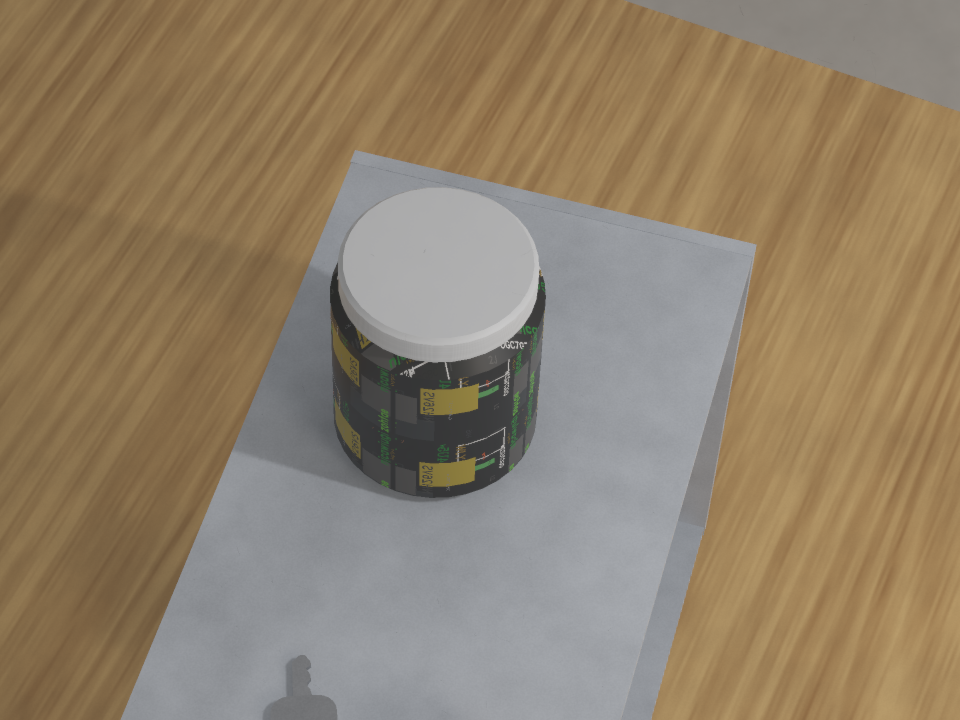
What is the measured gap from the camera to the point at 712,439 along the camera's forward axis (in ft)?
4.249

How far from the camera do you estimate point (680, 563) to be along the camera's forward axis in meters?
1.345

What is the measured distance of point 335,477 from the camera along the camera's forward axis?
1.101 m

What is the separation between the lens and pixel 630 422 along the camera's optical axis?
44.15 inches

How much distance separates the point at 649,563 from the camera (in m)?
1.080

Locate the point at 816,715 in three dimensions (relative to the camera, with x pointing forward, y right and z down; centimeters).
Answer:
(130.3, 16.7, 17.7)

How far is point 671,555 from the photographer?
1348mm

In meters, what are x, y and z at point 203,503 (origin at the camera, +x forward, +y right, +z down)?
(1.367, -0.144, 0.075)

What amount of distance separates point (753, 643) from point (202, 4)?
534 mm

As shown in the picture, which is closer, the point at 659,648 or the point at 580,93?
the point at 659,648

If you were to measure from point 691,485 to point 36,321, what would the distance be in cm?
37.5

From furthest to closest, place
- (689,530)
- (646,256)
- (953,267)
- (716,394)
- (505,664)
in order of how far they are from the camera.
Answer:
(953,267) > (689,530) > (716,394) > (646,256) > (505,664)

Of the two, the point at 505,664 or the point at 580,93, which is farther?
the point at 580,93

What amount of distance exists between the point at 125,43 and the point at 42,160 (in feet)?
0.330

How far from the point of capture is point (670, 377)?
1136 mm

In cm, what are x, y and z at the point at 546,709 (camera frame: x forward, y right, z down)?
(103.8, 2.6, 13.8)

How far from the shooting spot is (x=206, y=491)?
1.372 meters

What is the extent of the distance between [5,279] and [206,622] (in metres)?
0.448

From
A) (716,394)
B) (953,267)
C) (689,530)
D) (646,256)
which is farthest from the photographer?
(953,267)

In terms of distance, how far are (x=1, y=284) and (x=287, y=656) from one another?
470mm

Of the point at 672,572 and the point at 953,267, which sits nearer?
the point at 672,572

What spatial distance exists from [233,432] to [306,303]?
25.4 centimetres

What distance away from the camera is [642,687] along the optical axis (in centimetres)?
130.2
